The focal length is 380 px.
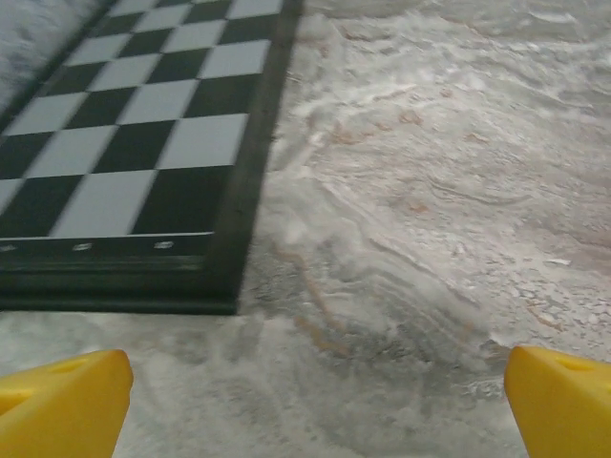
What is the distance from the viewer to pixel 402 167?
21.4 cm

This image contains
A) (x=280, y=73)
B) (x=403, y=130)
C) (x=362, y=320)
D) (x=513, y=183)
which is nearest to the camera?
(x=362, y=320)

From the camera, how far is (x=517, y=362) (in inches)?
3.45

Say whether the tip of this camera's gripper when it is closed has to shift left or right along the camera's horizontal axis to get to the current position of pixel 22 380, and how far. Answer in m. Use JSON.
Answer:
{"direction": "left", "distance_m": 0.059}

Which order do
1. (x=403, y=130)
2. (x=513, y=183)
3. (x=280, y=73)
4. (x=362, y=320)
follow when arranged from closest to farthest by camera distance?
(x=362, y=320), (x=513, y=183), (x=403, y=130), (x=280, y=73)

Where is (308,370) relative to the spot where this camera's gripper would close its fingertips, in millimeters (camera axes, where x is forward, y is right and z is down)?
(62, -2, 24)

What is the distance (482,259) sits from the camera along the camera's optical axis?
172 mm

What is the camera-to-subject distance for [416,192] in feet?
0.662

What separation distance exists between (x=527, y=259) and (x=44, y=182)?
0.244 m

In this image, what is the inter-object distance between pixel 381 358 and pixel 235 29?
24.1cm

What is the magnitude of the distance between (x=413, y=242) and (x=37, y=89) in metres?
0.277

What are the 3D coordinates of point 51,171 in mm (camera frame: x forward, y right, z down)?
(201, -140, -32)

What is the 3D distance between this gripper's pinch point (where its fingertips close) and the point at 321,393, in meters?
0.064

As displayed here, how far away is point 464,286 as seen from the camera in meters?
0.165

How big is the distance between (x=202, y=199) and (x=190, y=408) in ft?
0.291

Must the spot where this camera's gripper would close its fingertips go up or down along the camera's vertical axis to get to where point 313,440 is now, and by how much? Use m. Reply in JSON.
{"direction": "down", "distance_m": 0.044}

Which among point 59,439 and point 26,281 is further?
point 26,281

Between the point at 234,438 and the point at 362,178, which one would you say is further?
the point at 362,178

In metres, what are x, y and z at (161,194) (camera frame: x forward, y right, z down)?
(0.175, -0.069, -0.017)

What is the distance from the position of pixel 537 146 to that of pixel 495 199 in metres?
0.048

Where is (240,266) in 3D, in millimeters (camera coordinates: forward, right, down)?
(182, -34, 18)

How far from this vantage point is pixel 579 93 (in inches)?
8.93

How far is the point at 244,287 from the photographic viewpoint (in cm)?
18.4

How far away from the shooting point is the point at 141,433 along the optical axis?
0.151 meters

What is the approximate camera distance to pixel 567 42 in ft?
0.851

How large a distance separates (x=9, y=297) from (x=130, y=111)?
0.120 m

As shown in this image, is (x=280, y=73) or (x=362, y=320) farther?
(x=280, y=73)
